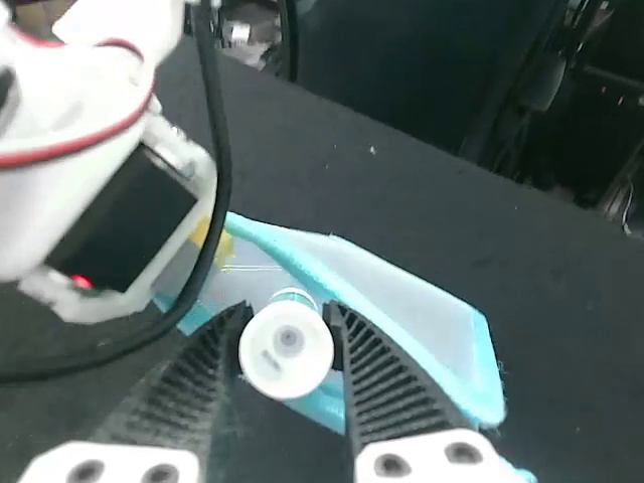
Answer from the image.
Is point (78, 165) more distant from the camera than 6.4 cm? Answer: yes
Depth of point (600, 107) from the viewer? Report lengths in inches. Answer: I'd estimate 52.3 in.
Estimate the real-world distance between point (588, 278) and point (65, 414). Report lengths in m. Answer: That's roughly 0.359 m.
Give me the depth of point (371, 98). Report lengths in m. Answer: 0.775 m, roughly.
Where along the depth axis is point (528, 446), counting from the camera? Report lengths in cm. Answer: The depth is 25.8 cm.
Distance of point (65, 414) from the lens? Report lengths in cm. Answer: It's about 24.6 cm away.
